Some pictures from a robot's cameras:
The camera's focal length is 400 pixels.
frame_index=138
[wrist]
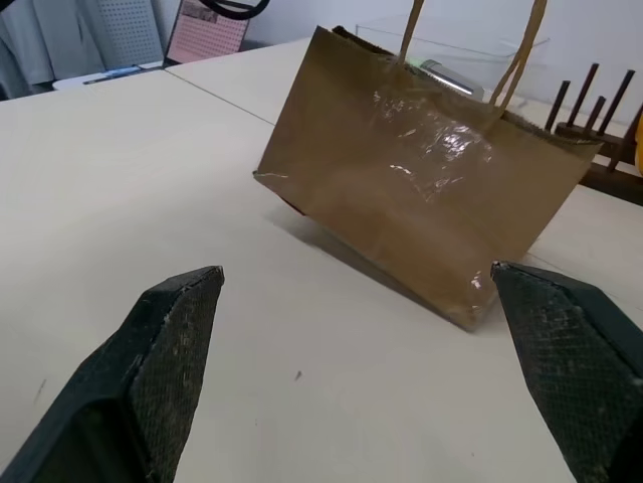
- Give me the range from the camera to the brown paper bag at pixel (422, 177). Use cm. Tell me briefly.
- Around 26.0 centimeters.
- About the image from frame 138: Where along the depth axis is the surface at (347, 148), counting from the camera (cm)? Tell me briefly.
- About 27.7 centimeters.
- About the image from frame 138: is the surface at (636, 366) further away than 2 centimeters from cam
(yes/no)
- Yes.
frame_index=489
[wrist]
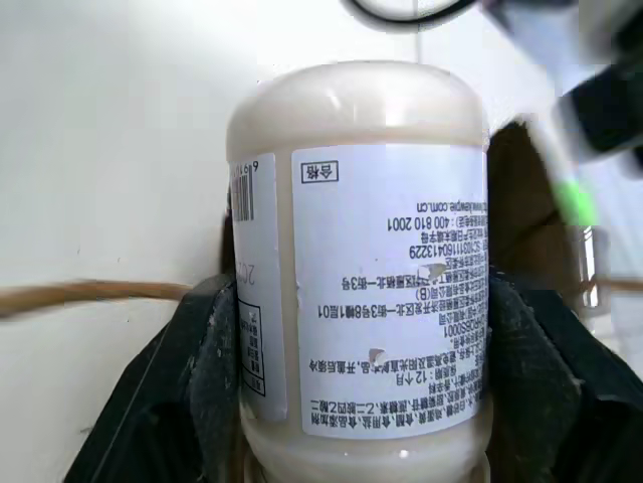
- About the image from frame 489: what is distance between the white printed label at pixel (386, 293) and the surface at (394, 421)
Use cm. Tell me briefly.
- ~2.2 centimeters
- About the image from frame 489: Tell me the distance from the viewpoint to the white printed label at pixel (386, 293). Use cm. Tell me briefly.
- Roughly 6.6 centimeters from the viewpoint.
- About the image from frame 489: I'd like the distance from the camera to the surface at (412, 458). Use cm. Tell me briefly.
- About 6.6 centimeters.
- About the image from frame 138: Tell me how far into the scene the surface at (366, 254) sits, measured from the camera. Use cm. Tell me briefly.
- Somewhere near 28.3 centimeters.
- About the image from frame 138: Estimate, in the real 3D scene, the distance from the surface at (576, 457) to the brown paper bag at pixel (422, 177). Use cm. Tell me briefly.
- Best guess: 20.8 centimeters.
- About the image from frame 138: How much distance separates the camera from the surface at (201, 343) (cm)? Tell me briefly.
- Looks like 8.8 centimeters.
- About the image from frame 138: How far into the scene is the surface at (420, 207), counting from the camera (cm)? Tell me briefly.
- It's about 26.2 centimeters away.
